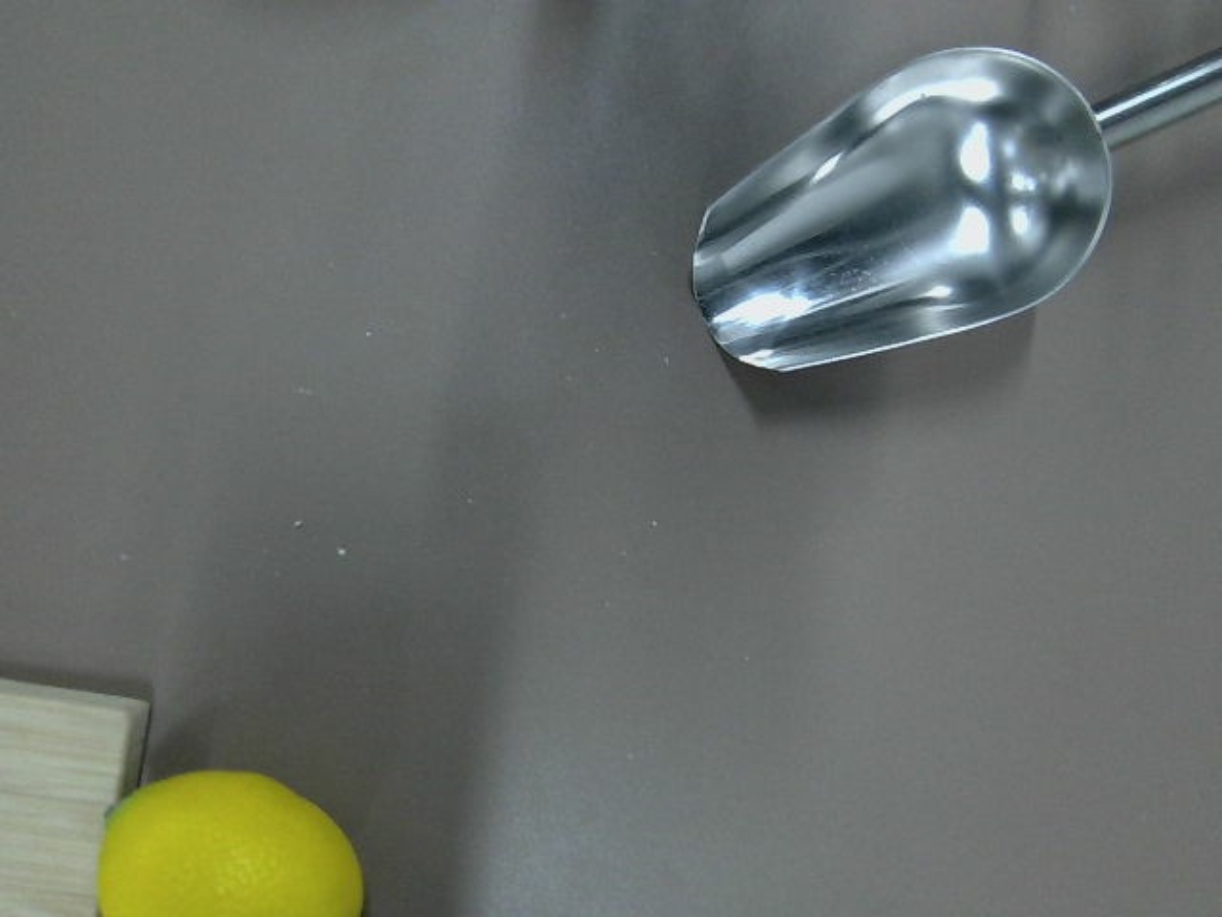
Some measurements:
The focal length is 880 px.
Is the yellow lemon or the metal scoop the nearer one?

yellow lemon

